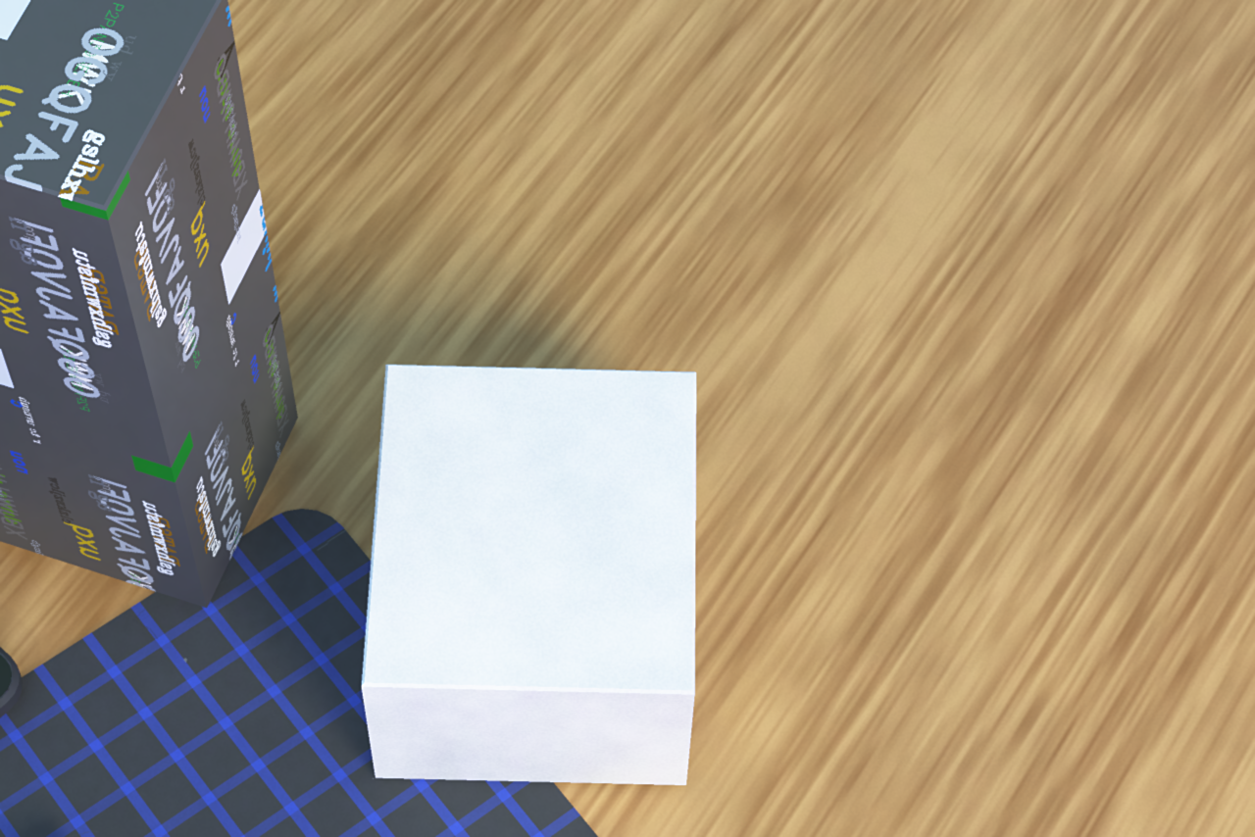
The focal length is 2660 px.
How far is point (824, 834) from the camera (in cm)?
77.5
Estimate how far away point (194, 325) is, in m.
0.72
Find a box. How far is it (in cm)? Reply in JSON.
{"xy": [533, 575], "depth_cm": 74.5}
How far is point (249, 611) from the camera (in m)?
0.81
